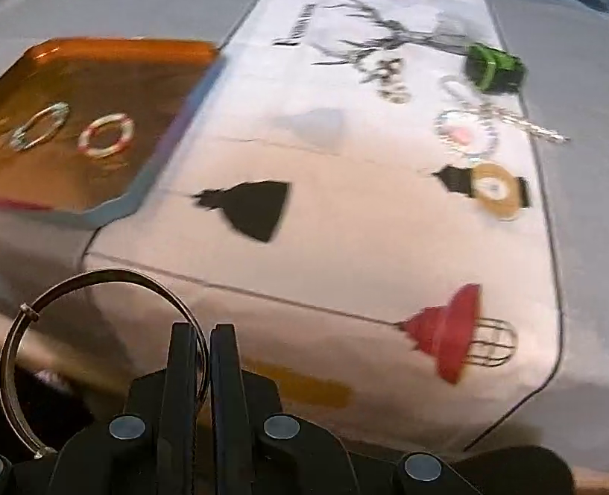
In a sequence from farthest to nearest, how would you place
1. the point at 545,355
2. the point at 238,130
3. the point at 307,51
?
the point at 307,51
the point at 238,130
the point at 545,355

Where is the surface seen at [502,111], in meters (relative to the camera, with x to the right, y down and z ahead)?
(0.192, -0.121, 0.393)

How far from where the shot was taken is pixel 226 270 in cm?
28.1

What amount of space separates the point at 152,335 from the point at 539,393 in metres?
0.274

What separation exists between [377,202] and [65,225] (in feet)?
0.728

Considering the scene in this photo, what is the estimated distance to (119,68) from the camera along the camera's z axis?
0.431m

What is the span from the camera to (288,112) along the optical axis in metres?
0.379

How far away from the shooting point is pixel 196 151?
1.139ft

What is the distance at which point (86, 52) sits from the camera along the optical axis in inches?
17.84

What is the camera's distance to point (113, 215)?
0.298m

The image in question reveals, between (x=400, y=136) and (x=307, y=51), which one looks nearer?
(x=400, y=136)

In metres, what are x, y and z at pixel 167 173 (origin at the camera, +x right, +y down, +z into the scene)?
(-0.103, -0.056, 0.332)

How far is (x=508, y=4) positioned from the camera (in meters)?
0.561

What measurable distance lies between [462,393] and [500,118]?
246mm

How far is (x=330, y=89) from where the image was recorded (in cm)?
40.2

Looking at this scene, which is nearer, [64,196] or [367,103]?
[64,196]

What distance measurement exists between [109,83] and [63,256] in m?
0.220
